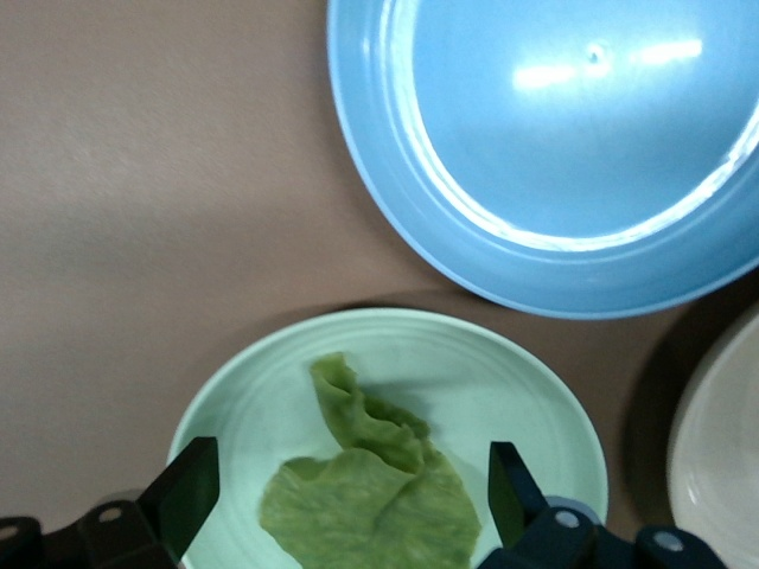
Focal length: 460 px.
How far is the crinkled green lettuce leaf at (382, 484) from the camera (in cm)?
22.0
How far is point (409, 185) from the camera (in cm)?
17.4
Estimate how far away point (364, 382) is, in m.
0.209
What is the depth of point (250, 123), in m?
0.185
